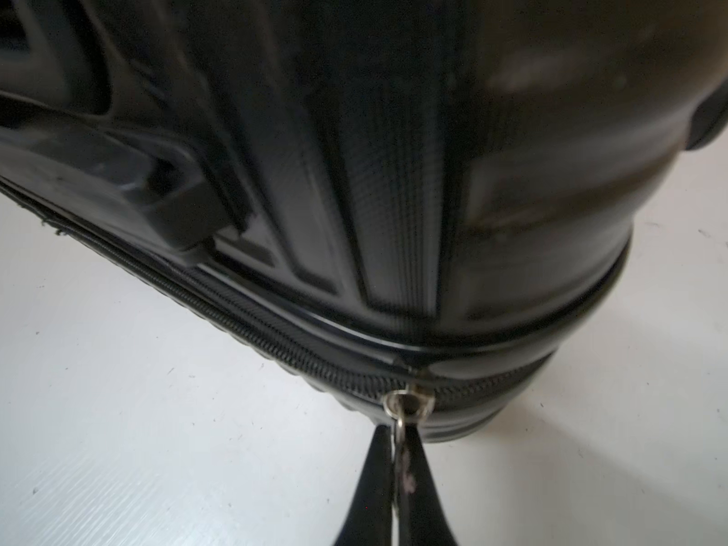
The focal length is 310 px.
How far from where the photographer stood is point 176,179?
0.215 ft

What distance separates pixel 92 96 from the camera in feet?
0.21

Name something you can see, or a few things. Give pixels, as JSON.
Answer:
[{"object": "zipper track", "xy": [248, 326]}]

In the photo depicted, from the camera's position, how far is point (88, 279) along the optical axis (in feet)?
0.96

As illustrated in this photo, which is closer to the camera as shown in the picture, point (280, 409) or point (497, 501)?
point (497, 501)

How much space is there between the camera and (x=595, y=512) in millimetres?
144

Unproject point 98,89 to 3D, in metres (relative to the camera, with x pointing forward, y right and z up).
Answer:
(0.065, -0.053, 0.034)

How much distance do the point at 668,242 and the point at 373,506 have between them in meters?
0.30

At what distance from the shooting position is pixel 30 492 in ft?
0.63

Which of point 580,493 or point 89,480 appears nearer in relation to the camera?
point 580,493

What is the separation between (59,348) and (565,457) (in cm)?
35.6

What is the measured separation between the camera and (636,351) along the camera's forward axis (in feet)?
0.60

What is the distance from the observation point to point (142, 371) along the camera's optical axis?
0.23m

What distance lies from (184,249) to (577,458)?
203mm

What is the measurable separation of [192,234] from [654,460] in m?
0.23

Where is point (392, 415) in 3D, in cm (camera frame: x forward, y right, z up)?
(9.1, 0.9, -4.0)

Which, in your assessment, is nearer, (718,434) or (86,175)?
(86,175)

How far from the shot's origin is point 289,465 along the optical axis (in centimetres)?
17.8
